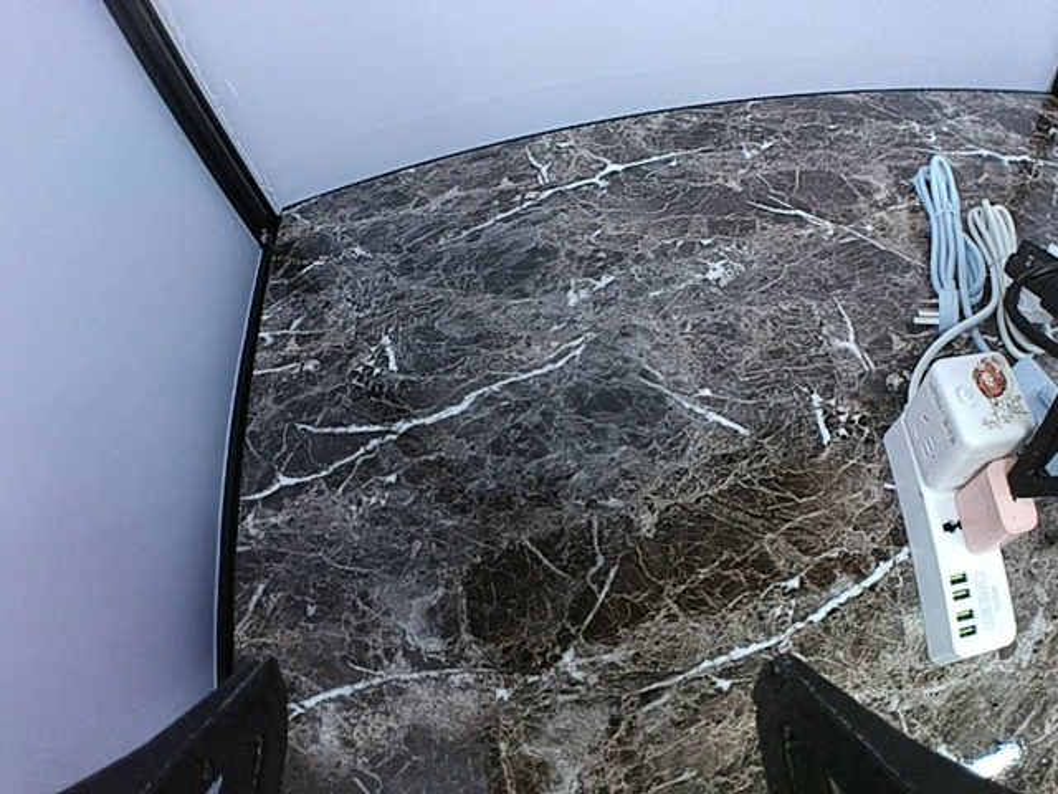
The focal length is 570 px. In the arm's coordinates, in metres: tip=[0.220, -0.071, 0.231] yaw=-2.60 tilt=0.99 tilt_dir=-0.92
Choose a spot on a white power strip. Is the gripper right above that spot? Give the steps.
White power strip: at (967, 417)
Where the gripper would land: (591, 709)
Offset right in the image ≈ 0.213 m
Offset up in the image ≈ 0.109 m
Image right, in the arm's axes = (cos(yaw), sin(yaw)) = (cos(-2.60), sin(-2.60)) = (-0.857, -0.516)
Image up, in the arm's axes = (-sin(yaw), cos(yaw)) = (0.516, -0.857)
Move = offset right × image right + offset up × image up = 0.213 × (-0.857, -0.516) + 0.109 × (0.516, -0.857) = (-0.126, -0.203) m
Goal = tip + move = (0.220, -0.071) + (-0.126, -0.203) = (0.094, -0.274) m
Distance to move = √((-0.126)² + (-0.203)²) = 0.239 m
Lined up (within 0.02 m)? 0.239 ≥ 0.02, so no
